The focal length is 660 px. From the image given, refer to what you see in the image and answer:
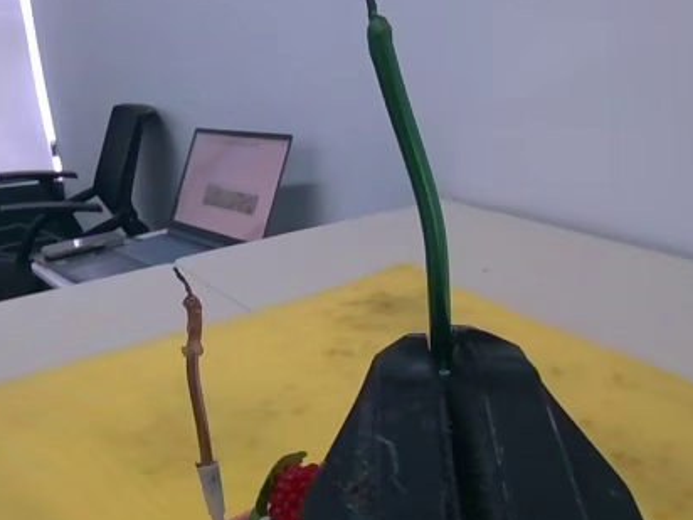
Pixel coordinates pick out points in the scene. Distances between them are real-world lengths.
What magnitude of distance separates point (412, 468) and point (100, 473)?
0.299m

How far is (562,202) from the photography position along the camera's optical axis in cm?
76.1

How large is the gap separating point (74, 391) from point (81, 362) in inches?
1.61

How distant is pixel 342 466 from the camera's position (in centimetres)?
6.8

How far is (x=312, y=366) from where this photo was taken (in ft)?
1.385

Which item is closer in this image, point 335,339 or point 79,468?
point 79,468

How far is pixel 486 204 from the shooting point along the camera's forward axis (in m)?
0.864

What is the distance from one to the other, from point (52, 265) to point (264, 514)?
124.8 cm

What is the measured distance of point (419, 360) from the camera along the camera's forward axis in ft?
0.266

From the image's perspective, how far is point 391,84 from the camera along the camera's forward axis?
8.9 cm

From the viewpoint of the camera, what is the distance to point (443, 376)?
0.276 feet

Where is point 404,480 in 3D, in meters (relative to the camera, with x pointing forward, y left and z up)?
(0.063, -0.006, -0.021)

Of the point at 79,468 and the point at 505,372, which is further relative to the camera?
the point at 79,468

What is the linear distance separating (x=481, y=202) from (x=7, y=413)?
63.6cm

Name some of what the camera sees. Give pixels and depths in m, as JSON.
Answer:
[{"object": "green candle", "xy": [409, 137], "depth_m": 0.091}]

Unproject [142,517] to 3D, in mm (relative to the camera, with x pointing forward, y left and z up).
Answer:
(288, 89, -113)

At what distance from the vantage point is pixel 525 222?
2.557ft

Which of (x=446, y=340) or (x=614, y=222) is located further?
(x=614, y=222)
